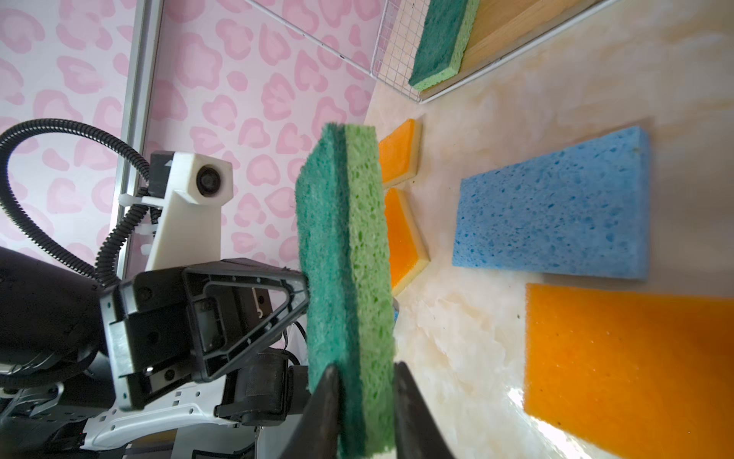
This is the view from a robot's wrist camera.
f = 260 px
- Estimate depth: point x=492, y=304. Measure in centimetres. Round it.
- Depth: 20 centimetres.
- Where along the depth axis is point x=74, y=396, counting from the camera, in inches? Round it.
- It's about 8 inches away.
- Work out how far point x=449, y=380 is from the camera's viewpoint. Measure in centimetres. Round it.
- It's about 22 centimetres away.
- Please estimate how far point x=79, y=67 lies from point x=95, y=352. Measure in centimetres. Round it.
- It comes to 51 centimetres.
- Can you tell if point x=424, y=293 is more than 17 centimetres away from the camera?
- Yes.
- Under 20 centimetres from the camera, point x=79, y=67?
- No.
